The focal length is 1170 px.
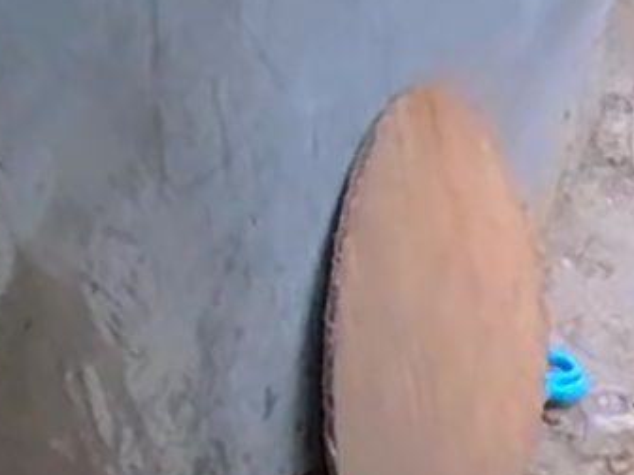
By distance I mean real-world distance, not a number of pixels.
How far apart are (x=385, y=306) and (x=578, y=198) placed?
860 mm

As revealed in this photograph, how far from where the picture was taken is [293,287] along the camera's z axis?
98.0 centimetres

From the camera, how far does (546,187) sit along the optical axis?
1.875m

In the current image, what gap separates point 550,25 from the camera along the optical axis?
163.3 centimetres

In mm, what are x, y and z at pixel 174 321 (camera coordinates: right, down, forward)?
(-100, 59, 819)

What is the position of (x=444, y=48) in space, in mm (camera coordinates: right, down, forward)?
(133, -197, 1217)

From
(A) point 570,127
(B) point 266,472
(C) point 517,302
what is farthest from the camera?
(A) point 570,127

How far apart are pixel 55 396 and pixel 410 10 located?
0.583m

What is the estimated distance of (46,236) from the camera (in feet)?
2.177

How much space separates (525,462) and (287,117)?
2.052 ft

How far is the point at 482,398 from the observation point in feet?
4.268

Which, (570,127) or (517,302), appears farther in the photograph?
(570,127)

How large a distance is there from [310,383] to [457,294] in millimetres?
278

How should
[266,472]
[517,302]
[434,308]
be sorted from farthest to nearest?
1. [517,302]
2. [434,308]
3. [266,472]

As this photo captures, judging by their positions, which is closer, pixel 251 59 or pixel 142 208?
pixel 142 208

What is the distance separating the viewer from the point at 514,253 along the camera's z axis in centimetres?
137.2

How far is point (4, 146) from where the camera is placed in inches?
24.32

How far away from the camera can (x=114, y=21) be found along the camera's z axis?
0.695m

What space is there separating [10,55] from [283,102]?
340 mm

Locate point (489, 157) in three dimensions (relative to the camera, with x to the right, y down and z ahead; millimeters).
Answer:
(196, -91, 1326)

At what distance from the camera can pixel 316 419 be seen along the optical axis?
1061mm

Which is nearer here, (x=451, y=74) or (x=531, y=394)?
(x=451, y=74)

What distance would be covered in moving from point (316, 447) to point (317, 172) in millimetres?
259
